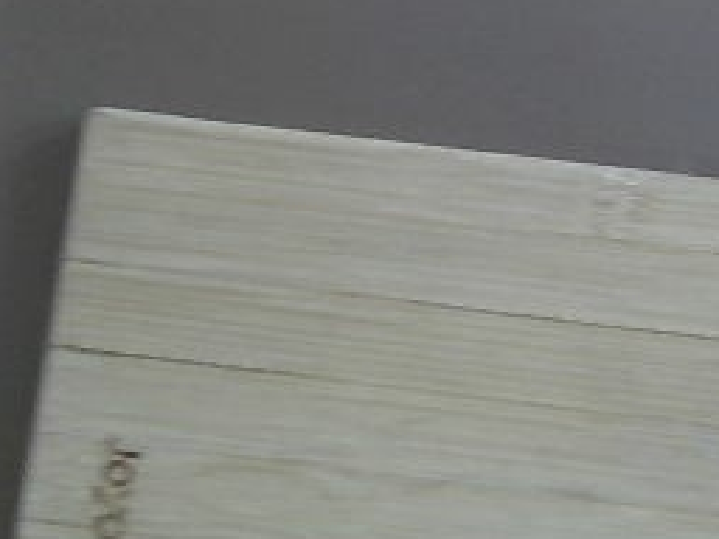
- pixel [335, 321] depth estimate (millimeters): 349
- pixel [338, 430] depth value (millimeters): 350
- pixel [139, 99] depth (millimeters): 363
